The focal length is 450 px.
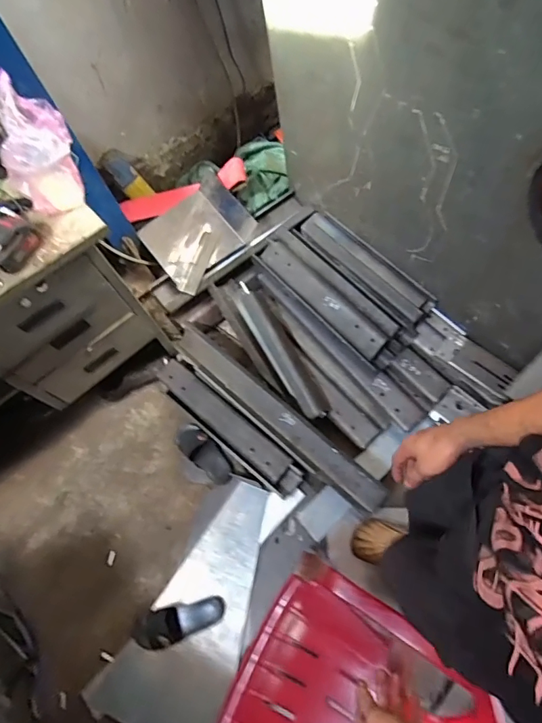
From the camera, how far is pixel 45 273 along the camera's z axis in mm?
1034

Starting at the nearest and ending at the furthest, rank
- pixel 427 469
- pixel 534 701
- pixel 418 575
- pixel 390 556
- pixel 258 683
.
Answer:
pixel 534 701 → pixel 427 469 → pixel 418 575 → pixel 390 556 → pixel 258 683

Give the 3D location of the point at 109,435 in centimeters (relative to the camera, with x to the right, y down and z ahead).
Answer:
(-55.3, 24.6, 166.5)

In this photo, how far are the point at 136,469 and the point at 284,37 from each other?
4.631 ft

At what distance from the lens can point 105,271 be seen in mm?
1215

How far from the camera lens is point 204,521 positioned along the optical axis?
58.94 inches

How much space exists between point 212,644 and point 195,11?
198.4 centimetres

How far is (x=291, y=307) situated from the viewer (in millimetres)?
1635

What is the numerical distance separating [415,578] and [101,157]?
1.687 m

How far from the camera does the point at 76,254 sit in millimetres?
1051

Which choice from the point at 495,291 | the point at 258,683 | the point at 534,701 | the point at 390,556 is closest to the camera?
the point at 534,701

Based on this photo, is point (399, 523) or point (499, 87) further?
point (399, 523)

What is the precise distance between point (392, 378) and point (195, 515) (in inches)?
30.93

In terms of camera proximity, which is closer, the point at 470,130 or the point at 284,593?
the point at 470,130

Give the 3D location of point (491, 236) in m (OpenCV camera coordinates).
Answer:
(0.580, -0.330, 1.092)

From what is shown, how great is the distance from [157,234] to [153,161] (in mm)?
302

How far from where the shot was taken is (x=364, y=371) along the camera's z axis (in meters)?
1.491

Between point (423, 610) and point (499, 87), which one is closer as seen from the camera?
point (423, 610)

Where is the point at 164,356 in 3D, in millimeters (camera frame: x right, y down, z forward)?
(-381, -31, 1697)

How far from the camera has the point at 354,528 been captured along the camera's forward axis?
136.4cm

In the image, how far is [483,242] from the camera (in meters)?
1.130

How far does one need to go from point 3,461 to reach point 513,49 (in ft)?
6.174

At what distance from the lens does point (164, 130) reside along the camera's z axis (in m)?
1.767
